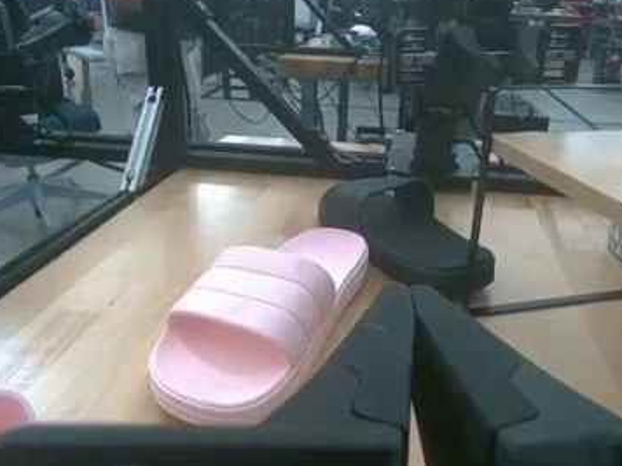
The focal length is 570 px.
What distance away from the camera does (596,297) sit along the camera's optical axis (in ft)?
1.524

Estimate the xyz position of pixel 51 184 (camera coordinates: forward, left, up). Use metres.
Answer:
(2.889, 1.272, 0.241)

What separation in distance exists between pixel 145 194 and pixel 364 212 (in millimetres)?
288

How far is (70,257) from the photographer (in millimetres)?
534

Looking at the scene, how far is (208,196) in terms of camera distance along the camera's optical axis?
0.681 meters

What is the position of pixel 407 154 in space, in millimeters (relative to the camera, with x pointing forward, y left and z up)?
(732, -127, 102)

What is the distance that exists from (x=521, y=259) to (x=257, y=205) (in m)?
0.297

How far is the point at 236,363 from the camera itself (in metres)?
0.348

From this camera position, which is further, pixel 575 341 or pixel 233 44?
pixel 233 44

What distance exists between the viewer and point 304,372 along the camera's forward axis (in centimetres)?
36.4

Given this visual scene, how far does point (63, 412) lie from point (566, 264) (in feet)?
1.415

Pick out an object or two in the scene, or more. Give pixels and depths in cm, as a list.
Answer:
- pink slide [259,320]: 34.9 cm

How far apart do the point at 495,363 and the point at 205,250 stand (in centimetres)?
49.0

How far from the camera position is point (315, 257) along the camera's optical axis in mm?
456

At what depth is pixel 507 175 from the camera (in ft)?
2.303

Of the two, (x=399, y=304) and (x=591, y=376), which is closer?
(x=399, y=304)

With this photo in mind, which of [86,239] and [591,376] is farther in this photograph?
[86,239]

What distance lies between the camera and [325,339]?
0.397 meters
